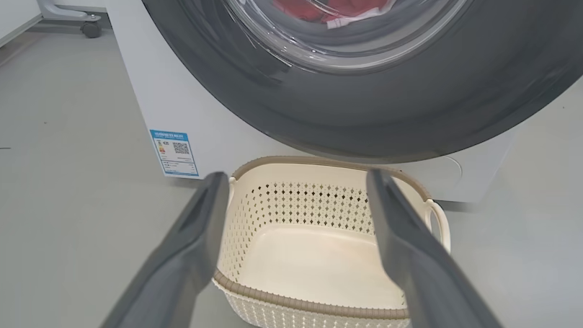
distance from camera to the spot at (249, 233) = 56.2 cm
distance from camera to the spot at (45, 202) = 63.4 cm
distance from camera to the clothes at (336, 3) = 45.2 cm
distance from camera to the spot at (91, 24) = 109.3 cm
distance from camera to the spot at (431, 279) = 7.0 cm
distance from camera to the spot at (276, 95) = 42.9 cm
